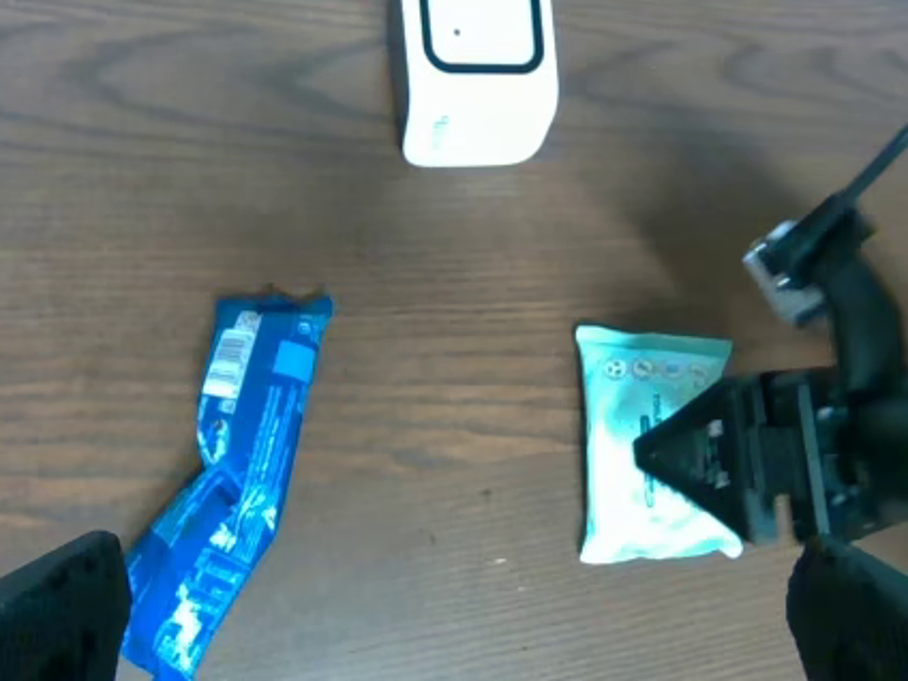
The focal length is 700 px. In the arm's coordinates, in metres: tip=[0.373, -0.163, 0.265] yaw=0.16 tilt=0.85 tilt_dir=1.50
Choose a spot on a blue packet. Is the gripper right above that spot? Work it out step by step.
Blue packet: pixel (195, 557)
Spot straight below the gripper: (309, 587)
Gap right in the image ≈ -0.053 m
Gap up in the image ≈ 0.012 m
Image right, in the arm's axes = (cos(yaw), sin(yaw)) = (cos(0.16), sin(0.16)) = (0.987, 0.159)
Image up, in the arm's axes = (-sin(yaw), cos(yaw)) = (-0.159, 0.987)
Move = gap right * image right + gap up * image up = -0.053 * (0.987, 0.159) + 0.012 * (-0.159, 0.987) = (-0.054, 0.003) m
New position = tip + move = (0.373, -0.163) + (-0.054, 0.003) = (0.319, -0.160) m
Length of the move = sqrt((-0.054)^2 + 0.003^2) = 0.054 m
Lined up (within 0.02 m)? 0.054 >= 0.02, so no
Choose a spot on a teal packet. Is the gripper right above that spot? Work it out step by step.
Teal packet: pixel (647, 369)
Spot straight below the gripper: (309, 587)
Gap right in the image ≈ 0.179 m
Gap up in the image ≈ 0.118 m
Image right, in the arm's axes = (cos(yaw), sin(yaw)) = (cos(0.16), sin(0.16)) = (0.987, 0.159)
Image up, in the arm's axes = (-sin(yaw), cos(yaw)) = (-0.159, 0.987)
Move = gap right * image right + gap up * image up = 0.179 * (0.987, 0.159) + 0.118 * (-0.159, 0.987) = (0.158, 0.145) m
New position = tip + move = (0.373, -0.163) + (0.158, 0.145) = (0.531, -0.018) m
Length of the move = sqrt(0.158^2 + 0.145^2) = 0.214 m
Lined up (within 0.02 m)? 0.214 >= 0.02, so no
